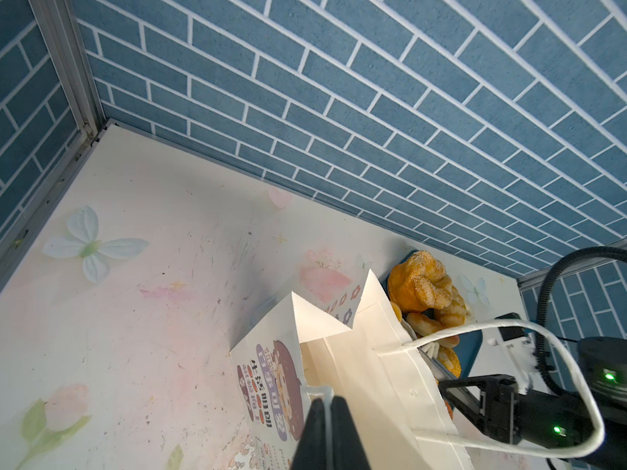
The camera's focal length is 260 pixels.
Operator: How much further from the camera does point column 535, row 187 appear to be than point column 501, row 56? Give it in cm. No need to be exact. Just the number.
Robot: 17
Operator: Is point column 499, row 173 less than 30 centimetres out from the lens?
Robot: No.
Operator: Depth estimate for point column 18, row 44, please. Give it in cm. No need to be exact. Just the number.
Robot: 39
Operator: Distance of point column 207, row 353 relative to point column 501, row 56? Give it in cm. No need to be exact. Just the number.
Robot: 60
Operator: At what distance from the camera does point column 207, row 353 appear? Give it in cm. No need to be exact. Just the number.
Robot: 40
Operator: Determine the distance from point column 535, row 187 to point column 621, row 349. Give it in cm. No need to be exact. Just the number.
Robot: 43
